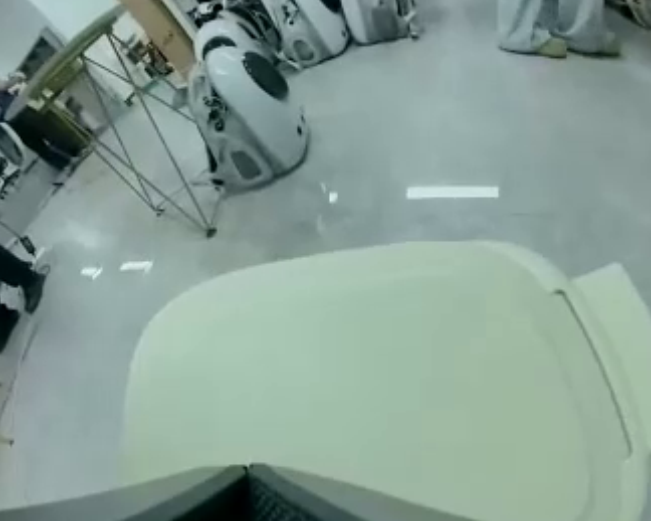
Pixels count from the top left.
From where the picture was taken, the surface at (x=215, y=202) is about 104.2 cm away.
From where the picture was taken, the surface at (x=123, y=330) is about 83.2 cm away.
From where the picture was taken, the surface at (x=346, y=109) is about 109.9 cm away.
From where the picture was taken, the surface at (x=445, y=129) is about 86.9 cm away.
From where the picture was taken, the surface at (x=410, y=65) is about 115.8 cm away.
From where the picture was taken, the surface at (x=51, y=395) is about 78.4 cm away.
